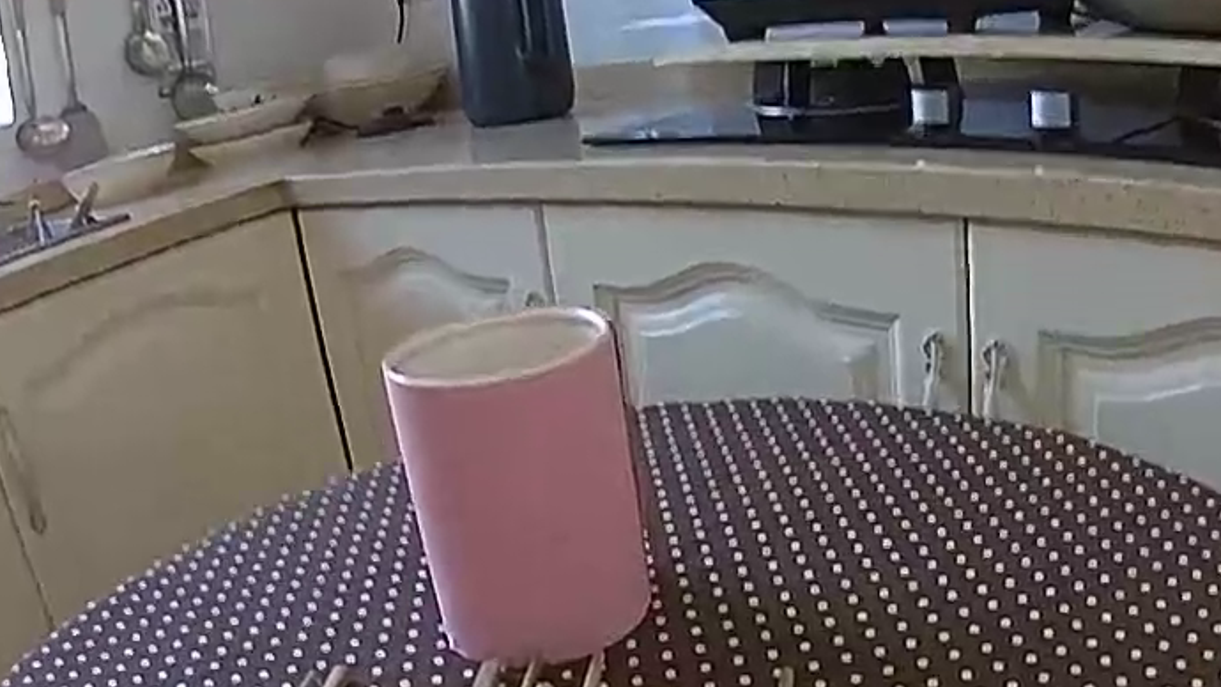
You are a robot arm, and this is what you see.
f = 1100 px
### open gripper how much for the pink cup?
7.9cm

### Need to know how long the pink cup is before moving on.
13.3cm

